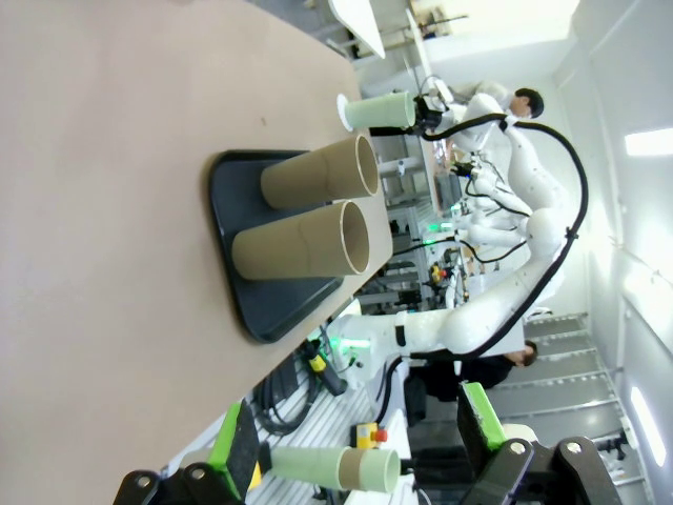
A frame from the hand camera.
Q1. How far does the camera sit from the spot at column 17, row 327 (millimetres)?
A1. 216mm.

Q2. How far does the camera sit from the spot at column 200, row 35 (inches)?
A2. 18in.

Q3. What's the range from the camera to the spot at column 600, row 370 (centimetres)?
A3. 351cm.

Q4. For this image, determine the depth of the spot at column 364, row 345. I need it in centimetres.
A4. 98cm.

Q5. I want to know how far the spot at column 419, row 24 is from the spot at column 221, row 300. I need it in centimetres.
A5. 412cm.

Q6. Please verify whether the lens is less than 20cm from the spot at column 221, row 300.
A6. No.

